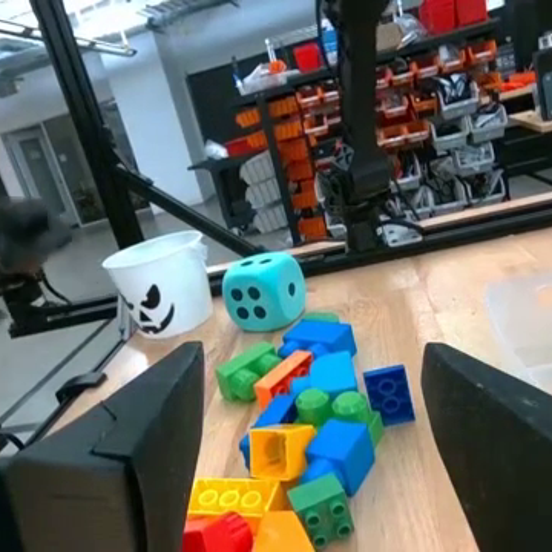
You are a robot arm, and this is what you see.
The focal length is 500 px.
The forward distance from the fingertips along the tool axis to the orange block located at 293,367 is 30.1 centimeters.
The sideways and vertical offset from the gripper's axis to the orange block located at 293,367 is 0.7 centimeters to the right and 17.9 centimeters down.
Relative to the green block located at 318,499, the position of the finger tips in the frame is higher.
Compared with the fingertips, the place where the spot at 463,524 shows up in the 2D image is lower.
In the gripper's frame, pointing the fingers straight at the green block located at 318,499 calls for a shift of 1.6 centimeters to the right and 17.3 centimeters down.
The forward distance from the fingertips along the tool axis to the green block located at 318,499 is 13.6 centimeters.
